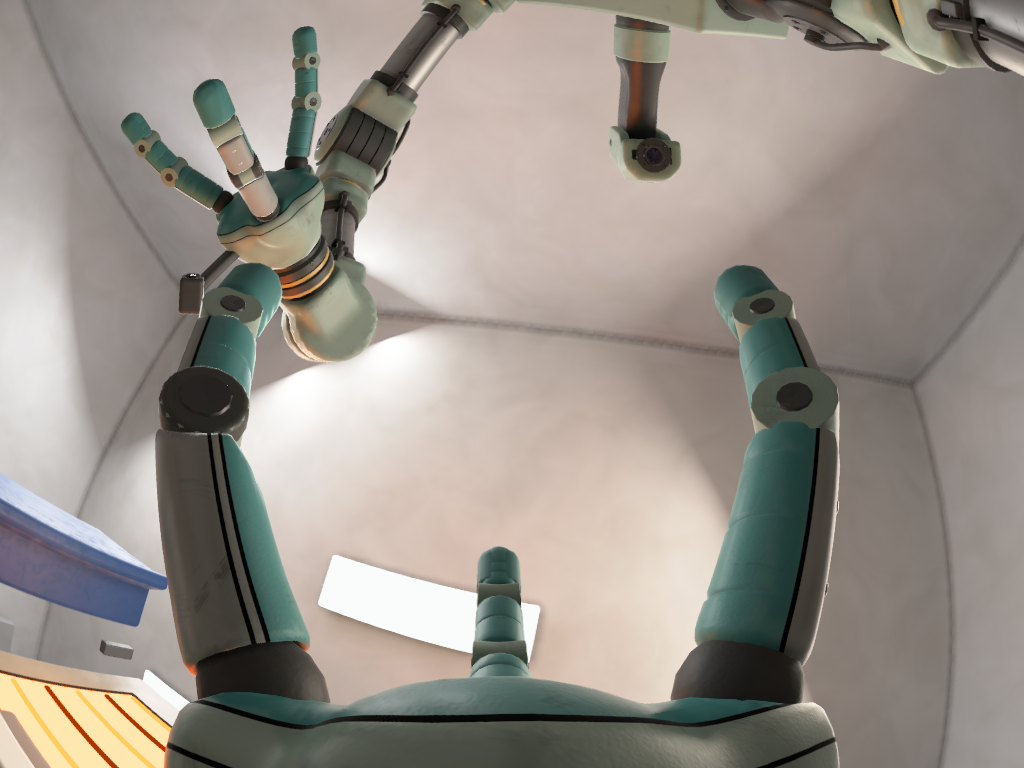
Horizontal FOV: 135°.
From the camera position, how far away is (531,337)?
2279 millimetres

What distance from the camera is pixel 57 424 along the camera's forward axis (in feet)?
5.46

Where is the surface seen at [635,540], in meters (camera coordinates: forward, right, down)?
(1.640, 0.503, 0.638)

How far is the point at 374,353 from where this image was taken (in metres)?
2.31

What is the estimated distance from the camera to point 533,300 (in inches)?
84.45

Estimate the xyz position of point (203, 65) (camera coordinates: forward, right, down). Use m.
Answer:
(1.195, -1.362, -1.407)

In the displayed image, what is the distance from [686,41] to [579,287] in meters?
1.22

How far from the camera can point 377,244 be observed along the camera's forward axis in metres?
2.02

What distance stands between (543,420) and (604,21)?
164.2cm

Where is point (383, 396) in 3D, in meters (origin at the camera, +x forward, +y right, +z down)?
(2.140, -0.654, 0.064)

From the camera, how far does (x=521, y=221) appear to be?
1756mm

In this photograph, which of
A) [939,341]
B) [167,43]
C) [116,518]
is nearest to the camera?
[167,43]

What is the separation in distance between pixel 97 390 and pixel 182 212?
1357 mm

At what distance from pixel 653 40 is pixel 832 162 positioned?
137.3cm

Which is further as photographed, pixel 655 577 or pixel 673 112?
pixel 655 577

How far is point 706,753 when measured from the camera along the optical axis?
2.5cm

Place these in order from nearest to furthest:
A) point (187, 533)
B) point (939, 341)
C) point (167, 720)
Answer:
point (187, 533), point (167, 720), point (939, 341)

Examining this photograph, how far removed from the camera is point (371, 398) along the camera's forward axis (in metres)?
2.14

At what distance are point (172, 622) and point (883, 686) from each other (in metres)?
3.37

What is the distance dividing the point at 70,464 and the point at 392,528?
2414 mm

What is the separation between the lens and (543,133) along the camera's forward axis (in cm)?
139.3

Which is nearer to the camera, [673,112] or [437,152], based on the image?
[673,112]

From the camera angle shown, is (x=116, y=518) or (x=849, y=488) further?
(x=116, y=518)
